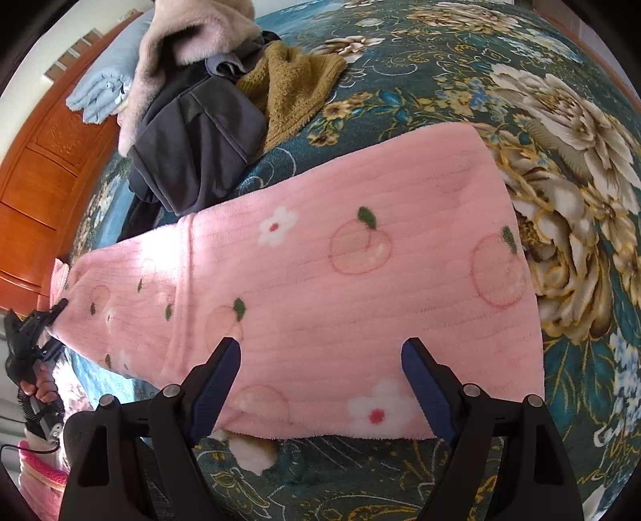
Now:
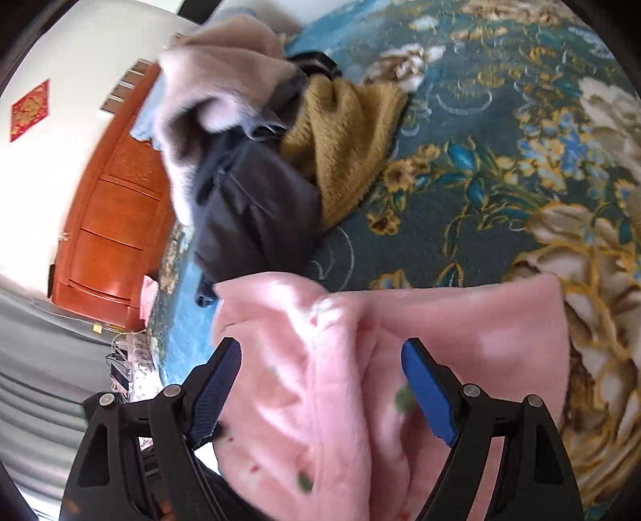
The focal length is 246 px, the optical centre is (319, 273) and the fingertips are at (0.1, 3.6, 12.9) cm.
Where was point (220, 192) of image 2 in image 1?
[176, 102]
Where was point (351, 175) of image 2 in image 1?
[297, 107]
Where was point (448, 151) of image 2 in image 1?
[378, 95]
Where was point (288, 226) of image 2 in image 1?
[231, 140]
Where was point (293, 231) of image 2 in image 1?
[235, 147]
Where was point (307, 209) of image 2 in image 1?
[253, 129]
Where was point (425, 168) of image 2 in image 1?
[360, 104]
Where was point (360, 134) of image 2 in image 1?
[307, 82]
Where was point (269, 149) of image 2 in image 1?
[228, 82]
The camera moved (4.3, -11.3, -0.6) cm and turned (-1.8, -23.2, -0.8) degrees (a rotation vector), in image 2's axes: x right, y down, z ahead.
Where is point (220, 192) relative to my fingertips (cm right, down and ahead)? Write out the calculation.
In image 1: (176, 102)
Lens distortion: too large to triangulate
Depth ~ 24.3 cm
Right of the camera ~ -10.8 cm
Down from the camera ~ -8.9 cm
Offset = (right, down, depth) - fingertips = (-10.8, -8.9, 24.3) - (0.1, 3.6, 12.9) = (-10.9, -12.5, 11.4) cm
If I closed now, would that point be between the fingertips? no
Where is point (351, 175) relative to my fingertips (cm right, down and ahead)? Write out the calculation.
In image 1: (297, 107)
Lens distortion: too large to triangulate
Depth ~ 24.8 cm
Right of the camera ~ 3.5 cm
Down from the camera ~ -10.6 cm
Offset = (right, down, depth) - fingertips = (3.5, -10.6, 24.8) - (0.1, 3.6, 12.9) = (3.4, -14.2, 11.9) cm
If I closed now, would that point be between the fingertips? no
